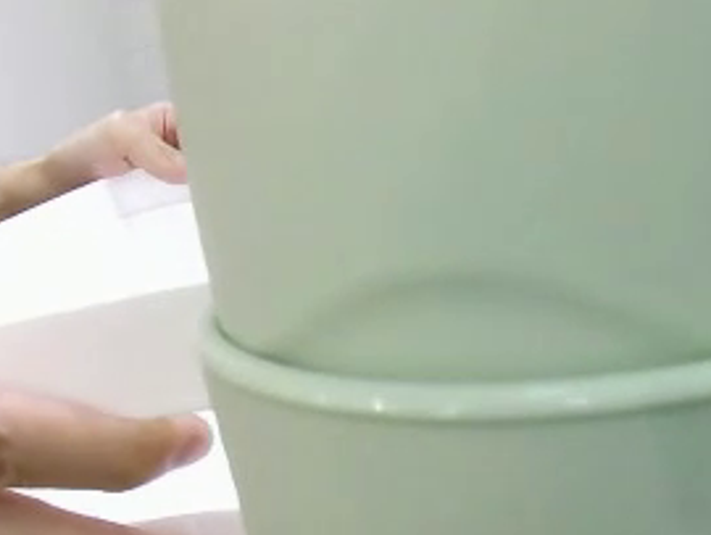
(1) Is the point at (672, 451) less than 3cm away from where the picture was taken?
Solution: no
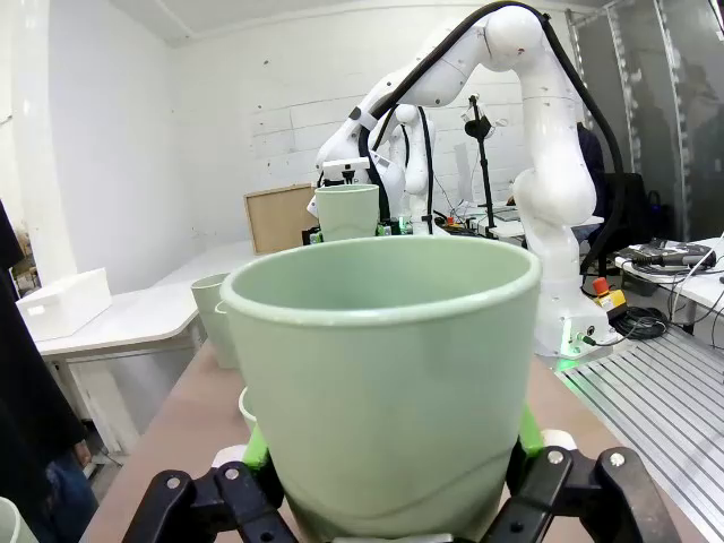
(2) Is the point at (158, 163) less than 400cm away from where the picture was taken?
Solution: yes
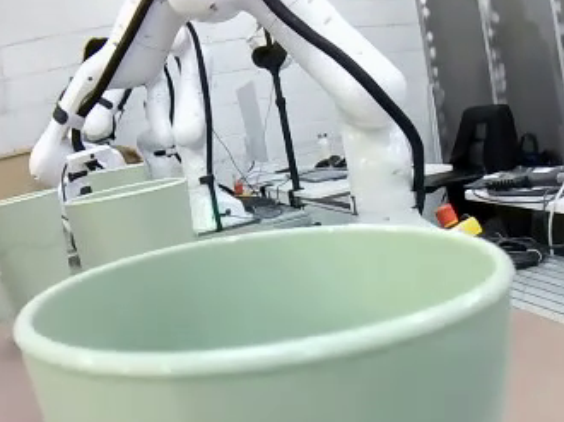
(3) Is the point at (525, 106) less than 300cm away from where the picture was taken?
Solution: no
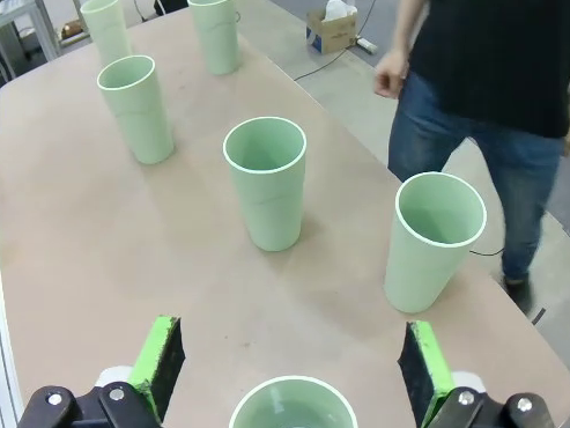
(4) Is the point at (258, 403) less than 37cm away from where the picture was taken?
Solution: yes
